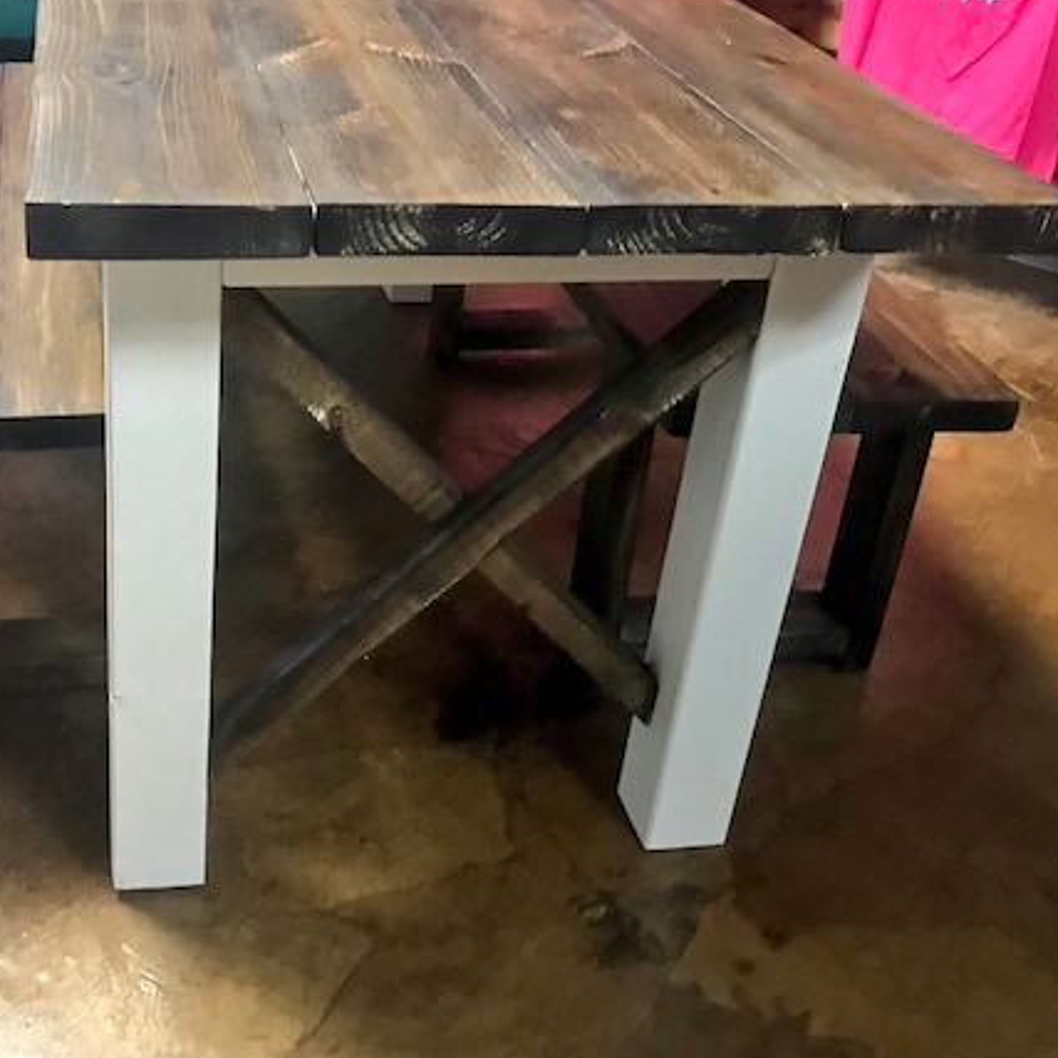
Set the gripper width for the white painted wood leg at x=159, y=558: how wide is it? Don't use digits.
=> ten centimetres
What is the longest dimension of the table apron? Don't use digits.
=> fifty-one centimetres
